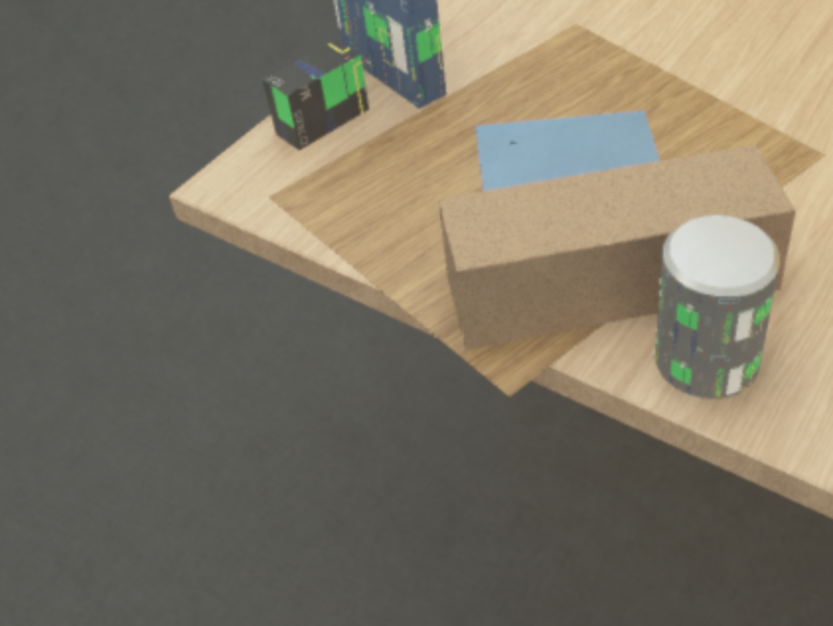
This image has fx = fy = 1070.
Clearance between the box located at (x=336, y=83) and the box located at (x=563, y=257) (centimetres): 21.2
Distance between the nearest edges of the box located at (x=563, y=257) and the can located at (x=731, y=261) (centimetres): 1.4
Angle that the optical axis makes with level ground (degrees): 47
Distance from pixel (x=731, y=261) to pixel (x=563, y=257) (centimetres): 11.7
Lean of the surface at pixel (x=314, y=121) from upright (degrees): 0
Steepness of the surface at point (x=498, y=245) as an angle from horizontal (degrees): 0
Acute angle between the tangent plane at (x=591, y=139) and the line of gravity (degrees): 90
